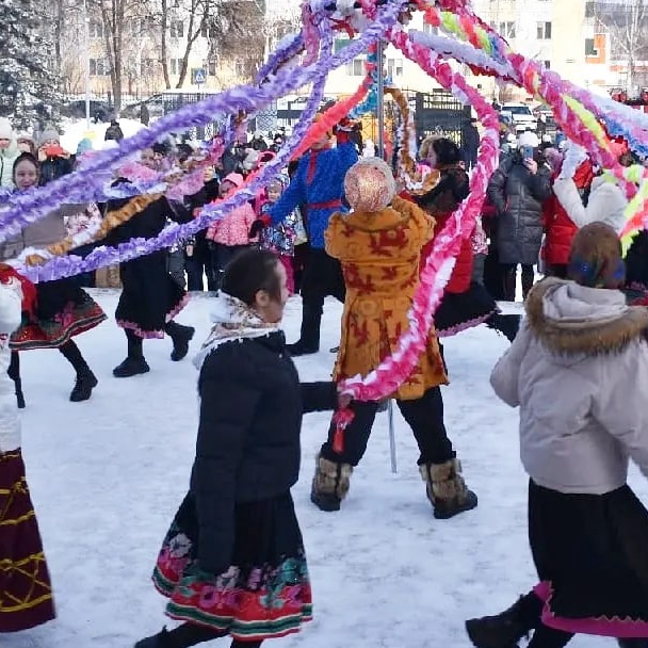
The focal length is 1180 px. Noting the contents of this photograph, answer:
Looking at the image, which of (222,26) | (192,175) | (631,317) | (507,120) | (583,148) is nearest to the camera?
(631,317)

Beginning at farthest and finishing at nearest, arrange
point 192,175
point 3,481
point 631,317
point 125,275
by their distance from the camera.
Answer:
point 125,275 > point 192,175 > point 3,481 > point 631,317

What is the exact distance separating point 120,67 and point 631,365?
45200 mm

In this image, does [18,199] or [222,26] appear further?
[222,26]

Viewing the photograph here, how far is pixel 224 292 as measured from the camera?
3.79 meters

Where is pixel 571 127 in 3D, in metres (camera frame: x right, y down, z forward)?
(1.23, -0.98, 5.78)

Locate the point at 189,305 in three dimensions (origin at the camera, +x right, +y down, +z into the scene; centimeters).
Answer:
(-137, -19, 1205)

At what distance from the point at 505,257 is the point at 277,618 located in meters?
7.69

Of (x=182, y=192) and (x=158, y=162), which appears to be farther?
(x=158, y=162)

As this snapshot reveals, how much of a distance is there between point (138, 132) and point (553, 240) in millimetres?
3894

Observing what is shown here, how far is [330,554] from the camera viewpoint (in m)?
5.45

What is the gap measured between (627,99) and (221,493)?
1232 centimetres

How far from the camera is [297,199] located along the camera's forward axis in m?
9.02

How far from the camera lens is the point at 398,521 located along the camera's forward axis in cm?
588

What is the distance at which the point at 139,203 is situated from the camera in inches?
308

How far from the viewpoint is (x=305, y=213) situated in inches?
364

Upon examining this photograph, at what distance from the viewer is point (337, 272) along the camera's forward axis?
9.17 m

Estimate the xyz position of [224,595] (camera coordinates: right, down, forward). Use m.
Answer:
(-0.33, 0.89, 3.92)

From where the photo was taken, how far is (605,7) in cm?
6527

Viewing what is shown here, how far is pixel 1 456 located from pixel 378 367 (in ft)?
6.14

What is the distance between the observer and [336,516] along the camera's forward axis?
5.98 meters

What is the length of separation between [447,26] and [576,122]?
2.83ft

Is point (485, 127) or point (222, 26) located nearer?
point (485, 127)
